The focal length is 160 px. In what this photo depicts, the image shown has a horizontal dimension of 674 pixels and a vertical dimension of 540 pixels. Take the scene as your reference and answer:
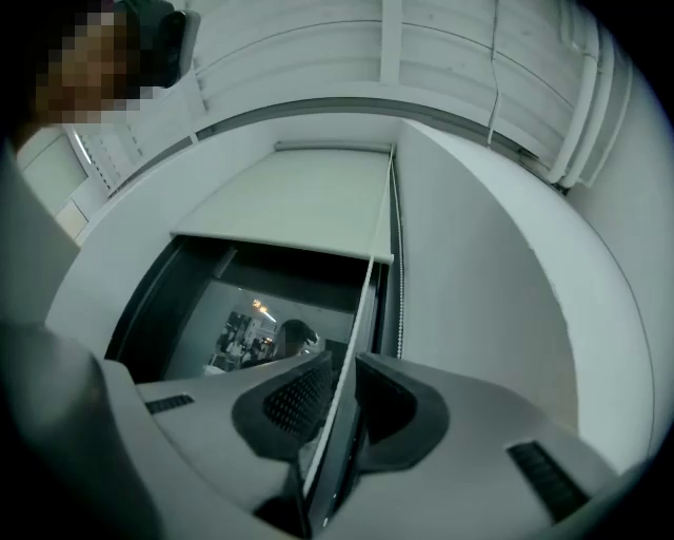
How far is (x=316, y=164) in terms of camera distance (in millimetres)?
646

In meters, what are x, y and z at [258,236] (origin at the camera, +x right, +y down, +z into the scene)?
(-0.191, -0.083, 0.357)

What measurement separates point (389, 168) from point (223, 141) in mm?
748

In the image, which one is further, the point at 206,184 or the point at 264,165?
the point at 264,165

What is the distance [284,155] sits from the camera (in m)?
0.76

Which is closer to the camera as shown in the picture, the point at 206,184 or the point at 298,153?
the point at 206,184

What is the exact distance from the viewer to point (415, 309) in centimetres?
22.6

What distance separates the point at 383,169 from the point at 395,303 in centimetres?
61.0

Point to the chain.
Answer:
[401,306]

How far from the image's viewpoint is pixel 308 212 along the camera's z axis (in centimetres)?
41.2

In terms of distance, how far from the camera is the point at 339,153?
0.75 metres

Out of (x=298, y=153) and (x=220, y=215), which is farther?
(x=298, y=153)

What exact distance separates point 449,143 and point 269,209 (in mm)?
461

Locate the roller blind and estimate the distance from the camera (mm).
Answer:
(305, 200), 447 mm

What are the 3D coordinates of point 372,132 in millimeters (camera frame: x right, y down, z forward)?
(195, -778, 717)

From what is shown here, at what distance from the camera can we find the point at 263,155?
757mm

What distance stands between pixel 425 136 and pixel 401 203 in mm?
217

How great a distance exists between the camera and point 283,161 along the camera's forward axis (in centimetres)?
68.8

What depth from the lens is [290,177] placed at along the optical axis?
21.93 inches
